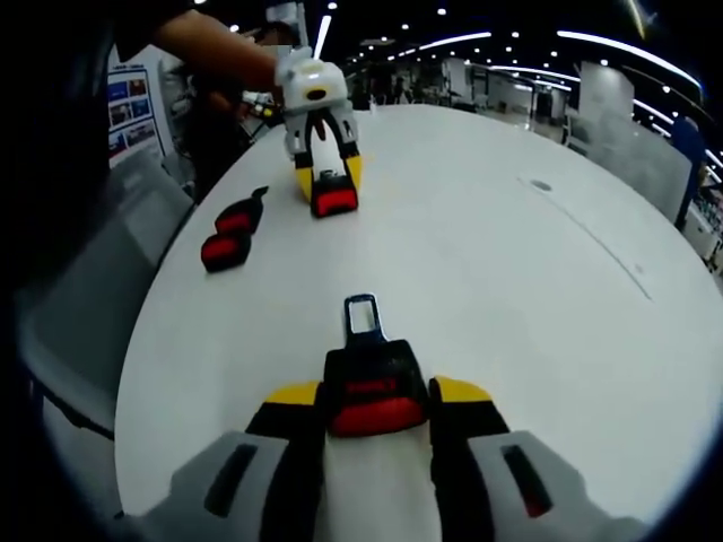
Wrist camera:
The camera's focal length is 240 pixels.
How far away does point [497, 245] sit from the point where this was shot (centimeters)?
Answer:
20.5cm
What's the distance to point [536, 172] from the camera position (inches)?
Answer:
14.0in
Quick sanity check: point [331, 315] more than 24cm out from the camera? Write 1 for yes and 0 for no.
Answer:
0
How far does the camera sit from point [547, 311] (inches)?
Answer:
5.8in
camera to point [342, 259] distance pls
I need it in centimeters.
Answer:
20.9cm
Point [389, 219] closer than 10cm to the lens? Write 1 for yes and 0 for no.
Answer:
0
